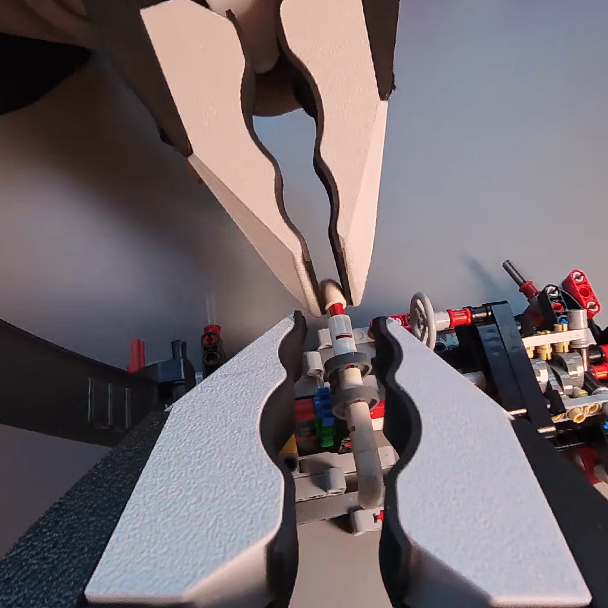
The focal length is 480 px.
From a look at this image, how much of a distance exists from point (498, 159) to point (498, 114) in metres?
0.038

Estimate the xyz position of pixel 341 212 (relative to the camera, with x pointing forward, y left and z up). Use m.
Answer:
(0.157, -0.012, 0.028)

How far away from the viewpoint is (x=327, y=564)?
0.178 m

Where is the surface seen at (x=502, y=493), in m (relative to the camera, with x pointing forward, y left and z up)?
(0.072, -0.033, -0.031)

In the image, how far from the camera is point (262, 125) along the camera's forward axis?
30.2 centimetres

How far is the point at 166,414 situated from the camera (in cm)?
9.5

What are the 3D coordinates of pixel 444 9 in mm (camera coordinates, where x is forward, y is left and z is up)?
(363, -101, 204)

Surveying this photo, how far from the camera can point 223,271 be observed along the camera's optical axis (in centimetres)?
25.0

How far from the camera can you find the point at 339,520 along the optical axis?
0.612 feet

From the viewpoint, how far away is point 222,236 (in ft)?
0.858

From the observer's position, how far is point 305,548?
181 mm

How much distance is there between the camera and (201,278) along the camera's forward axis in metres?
0.248

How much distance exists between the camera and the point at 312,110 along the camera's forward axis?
0.168 m
